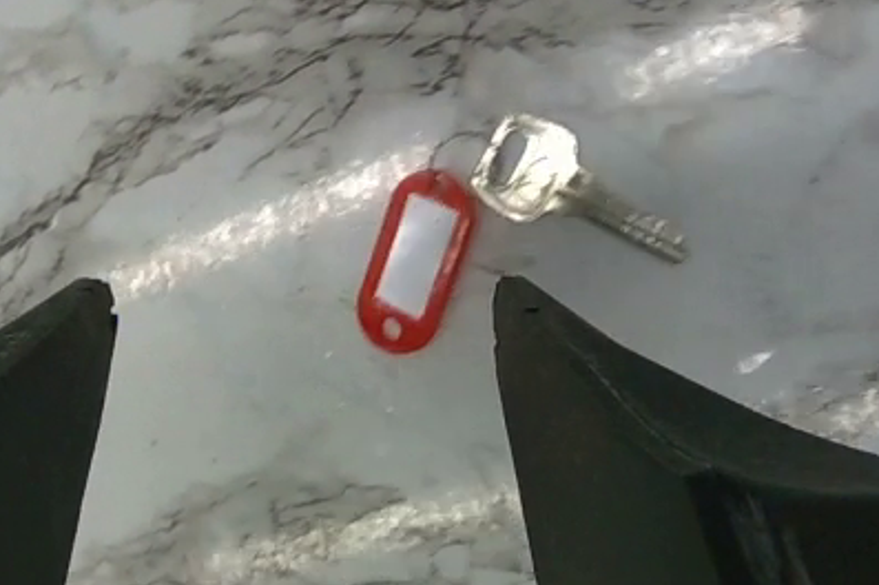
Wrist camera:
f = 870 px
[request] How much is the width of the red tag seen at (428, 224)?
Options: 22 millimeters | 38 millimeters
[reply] 22 millimeters
